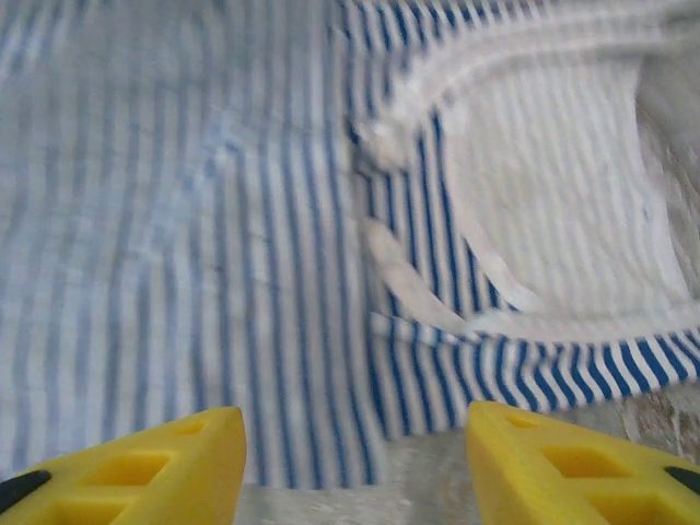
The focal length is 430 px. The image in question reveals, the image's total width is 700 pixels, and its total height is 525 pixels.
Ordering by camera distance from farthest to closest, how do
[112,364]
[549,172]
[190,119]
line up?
[549,172], [190,119], [112,364]

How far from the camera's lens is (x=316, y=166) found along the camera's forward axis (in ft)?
0.66

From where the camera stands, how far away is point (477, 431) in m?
0.09

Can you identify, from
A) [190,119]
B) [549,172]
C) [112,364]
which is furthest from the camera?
[549,172]

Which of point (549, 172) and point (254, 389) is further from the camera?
point (549, 172)

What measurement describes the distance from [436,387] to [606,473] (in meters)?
0.12

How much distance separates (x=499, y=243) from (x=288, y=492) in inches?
5.77

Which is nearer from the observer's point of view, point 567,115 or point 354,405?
point 354,405

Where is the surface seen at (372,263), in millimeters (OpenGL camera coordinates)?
(10, 0, -196)

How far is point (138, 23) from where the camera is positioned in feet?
0.66

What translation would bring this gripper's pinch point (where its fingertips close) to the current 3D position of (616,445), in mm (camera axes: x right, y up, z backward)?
(42, 5, 24)

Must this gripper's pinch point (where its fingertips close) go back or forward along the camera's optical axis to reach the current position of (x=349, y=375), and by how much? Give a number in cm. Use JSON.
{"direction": "forward", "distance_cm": 8.9}

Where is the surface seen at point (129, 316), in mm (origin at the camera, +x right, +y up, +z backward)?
(-89, -22, -171)

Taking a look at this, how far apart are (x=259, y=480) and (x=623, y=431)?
0.17m

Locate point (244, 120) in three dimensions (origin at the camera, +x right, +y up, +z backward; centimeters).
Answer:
(-5.0, 6.7, -20.0)

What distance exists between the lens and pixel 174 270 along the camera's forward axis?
17.8cm

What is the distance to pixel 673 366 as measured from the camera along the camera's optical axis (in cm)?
21.2

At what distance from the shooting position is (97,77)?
191mm

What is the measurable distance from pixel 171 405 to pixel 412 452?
10.1 centimetres

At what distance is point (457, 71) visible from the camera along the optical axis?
0.751 ft

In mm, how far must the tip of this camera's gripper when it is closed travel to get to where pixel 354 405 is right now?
90

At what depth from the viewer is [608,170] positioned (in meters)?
0.23

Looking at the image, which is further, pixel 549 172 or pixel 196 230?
pixel 549 172

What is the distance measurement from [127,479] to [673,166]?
0.967 feet

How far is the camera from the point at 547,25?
0.814 feet

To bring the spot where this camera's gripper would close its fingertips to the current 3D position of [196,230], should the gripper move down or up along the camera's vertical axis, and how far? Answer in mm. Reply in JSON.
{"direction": "up", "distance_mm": 50}

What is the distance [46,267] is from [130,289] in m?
0.03
